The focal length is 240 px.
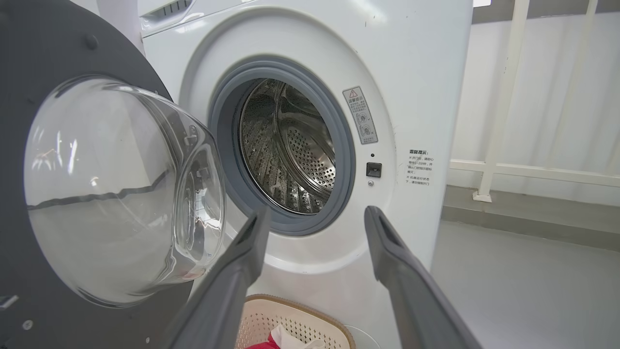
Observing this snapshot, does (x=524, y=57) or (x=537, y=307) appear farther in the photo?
(x=524, y=57)

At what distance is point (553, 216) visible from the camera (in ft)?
2.950

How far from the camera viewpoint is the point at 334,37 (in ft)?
1.007

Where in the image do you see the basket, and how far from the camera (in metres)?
[300, 317], 0.506 metres

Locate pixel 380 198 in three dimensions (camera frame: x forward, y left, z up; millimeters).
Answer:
(362, -110, -41)

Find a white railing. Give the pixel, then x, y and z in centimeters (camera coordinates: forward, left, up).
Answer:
[504, 96], at (84.7, -71.7, 27.6)

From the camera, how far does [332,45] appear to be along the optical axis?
317 millimetres

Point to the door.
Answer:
(49, 49)

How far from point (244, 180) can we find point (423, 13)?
0.462 metres

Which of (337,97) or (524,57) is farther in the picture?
(524,57)

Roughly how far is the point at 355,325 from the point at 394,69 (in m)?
0.453

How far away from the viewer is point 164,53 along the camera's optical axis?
18.52 inches

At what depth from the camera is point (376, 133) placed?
33.3 centimetres

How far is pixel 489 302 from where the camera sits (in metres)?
0.645

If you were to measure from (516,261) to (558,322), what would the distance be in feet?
0.821

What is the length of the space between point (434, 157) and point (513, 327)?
2.003 feet

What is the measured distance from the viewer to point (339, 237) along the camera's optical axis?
42.8 cm

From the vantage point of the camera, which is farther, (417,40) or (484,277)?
(484,277)

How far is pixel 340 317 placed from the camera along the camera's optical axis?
1.543 ft

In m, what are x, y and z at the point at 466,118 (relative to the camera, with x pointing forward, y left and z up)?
(1.024, -0.688, 0.231)
